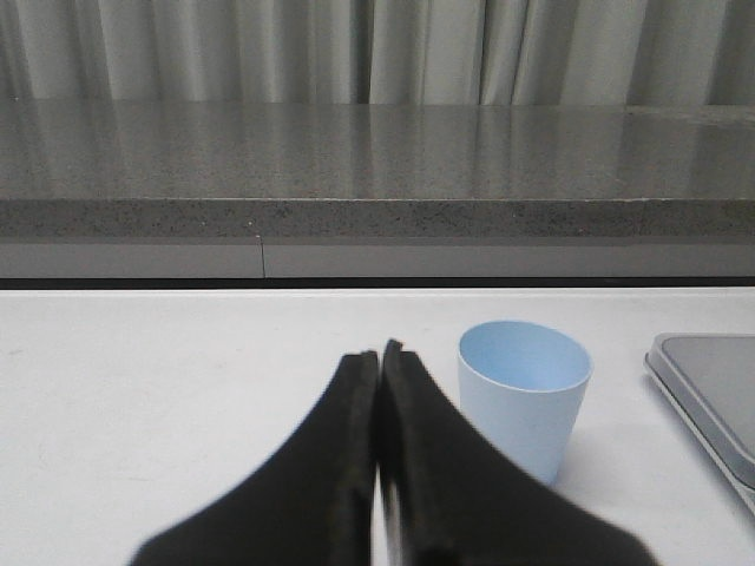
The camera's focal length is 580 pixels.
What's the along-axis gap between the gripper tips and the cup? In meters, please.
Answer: 0.228
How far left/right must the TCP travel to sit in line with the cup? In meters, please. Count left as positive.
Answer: -0.098
